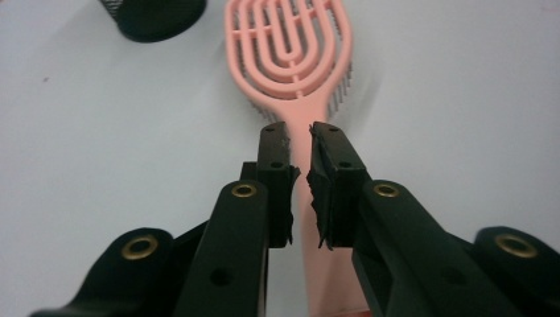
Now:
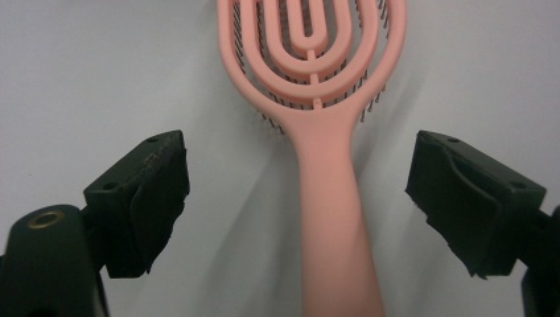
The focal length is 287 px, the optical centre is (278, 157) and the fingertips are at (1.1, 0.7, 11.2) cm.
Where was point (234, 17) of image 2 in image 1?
[237, 50]
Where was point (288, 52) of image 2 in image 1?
[276, 64]
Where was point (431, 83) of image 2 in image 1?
[386, 82]
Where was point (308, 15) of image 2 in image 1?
[287, 40]
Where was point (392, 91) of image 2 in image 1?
[358, 89]
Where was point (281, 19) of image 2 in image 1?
[270, 46]
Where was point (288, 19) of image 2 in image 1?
[274, 45]
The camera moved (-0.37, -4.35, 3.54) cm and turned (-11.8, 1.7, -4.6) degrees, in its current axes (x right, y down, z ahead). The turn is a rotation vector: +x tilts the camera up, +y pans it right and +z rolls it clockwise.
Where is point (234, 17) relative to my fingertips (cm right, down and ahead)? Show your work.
In image 1: (237, 50)
Lens distortion: small
With the camera's turn undone = (237, 50) rotated by (11.8, -1.7, 4.6) degrees = (236, -29)
Parallax in y = -29 - 17 = -46 px
Pixels from centre = -29 - 157 = -186 px
Depth = (focal length · move down - pixels from centre · move ahead) / parallax = (287 · (-4.35) - (-186) · 3.54) / (-46) = (-1248.45 - (-658.44)) / (-46) = -590.01 / (-46) = 12.8 cm
Right of the camera = (x - centre x) · depth / focal length = (234 - 278) · 12.8 / 287 = -2.0 cm
Down from the camera = (y - centre y) · depth / focal length = (17 - 157) · 12.8 / 287 = -6.2 cm
From the fingertips = (right, down, depth) - fingertips = (-2.0, -6.2, 12.8) - (1.1, 0.7, 11.2) = (-3.1, -6.9, 1.6) cm
Would closing now pinch that exact spot? no
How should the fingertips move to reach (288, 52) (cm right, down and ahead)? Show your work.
In image 1: (276, 64)
Lens distortion: small
With the camera's turn undone = (276, 64) rotated by (11.8, -1.7, 4.6) degrees = (278, -7)
Parallax in y = -7 - 52 = -59 px
Pixels from centre = -7 - 157 = -164 px
Depth = (focal length · move down - pixels from centre · move ahead) / parallax = (287 · (-4.35) - (-164) · 3.54) / (-59) = (-1248.45 - (-580.56)) / (-59) = -667.89 / (-59) = 11.3 cm
Right of the camera = (x - centre x) · depth / focal length = (288 - 278) · 11.3 / 287 = 0.4 cm
Down from the camera = (y - centre y) · depth / focal length = (52 - 157) · 11.3 / 287 = -4.1 cm
From the fingertips = (right, down, depth) - fingertips = (0.4, -4.1, 11.3) - (1.1, 0.7, 11.2) = (-0.7, -4.8, 0.1) cm
Would closing now pinch that exact spot? no
